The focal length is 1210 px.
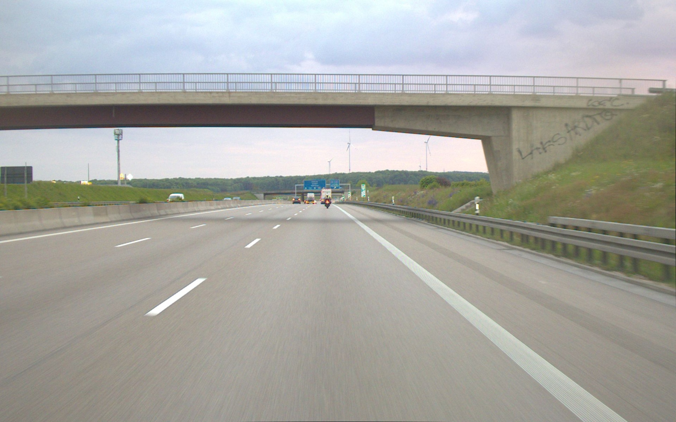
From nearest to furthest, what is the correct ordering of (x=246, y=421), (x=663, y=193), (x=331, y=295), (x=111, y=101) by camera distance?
(x=246, y=421)
(x=331, y=295)
(x=663, y=193)
(x=111, y=101)

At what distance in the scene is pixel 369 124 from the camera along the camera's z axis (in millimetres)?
71023

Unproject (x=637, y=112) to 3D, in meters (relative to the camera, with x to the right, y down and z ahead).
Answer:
(16.38, -5.10, 65.55)

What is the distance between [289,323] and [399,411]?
555 centimetres

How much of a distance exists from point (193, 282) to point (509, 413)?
11.8 metres

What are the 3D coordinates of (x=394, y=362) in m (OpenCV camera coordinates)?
(0.53, 1.39, 10.77)

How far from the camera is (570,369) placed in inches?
410

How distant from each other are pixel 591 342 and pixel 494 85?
5503 cm

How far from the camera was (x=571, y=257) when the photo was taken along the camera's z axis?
27.7 m

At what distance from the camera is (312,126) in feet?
235

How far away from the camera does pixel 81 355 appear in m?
11.0

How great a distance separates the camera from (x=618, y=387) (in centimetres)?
967

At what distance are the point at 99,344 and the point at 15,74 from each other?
5713cm

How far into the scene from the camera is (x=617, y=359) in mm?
11179

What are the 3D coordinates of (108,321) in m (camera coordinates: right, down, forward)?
(-2.62, 1.31, 13.90)

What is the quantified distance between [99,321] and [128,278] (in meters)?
6.69

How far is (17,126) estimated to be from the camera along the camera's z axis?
7097cm

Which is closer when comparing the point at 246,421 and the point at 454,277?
the point at 246,421

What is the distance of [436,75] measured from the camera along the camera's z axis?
66.4m

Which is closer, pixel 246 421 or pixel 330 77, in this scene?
pixel 246 421

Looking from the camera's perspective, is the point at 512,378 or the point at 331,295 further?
the point at 331,295

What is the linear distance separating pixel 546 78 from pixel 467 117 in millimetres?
4853

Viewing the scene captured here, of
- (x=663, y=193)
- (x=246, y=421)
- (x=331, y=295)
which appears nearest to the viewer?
(x=246, y=421)
